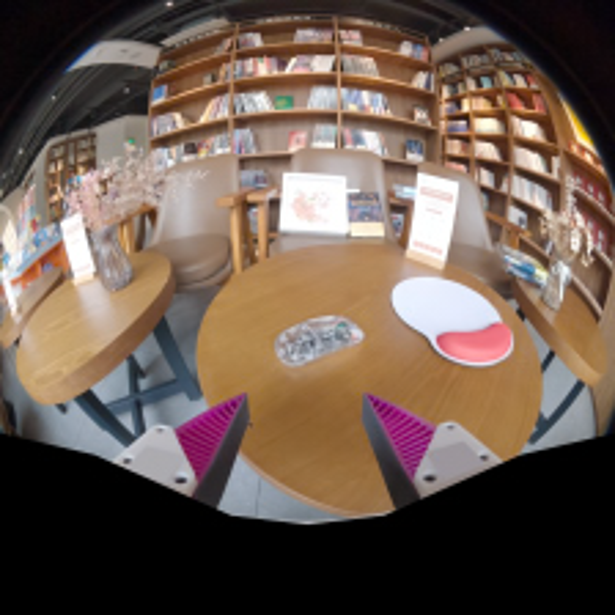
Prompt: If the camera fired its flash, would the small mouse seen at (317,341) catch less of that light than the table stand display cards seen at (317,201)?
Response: no

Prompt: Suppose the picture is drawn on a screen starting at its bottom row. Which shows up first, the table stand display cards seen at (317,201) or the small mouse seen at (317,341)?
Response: the small mouse

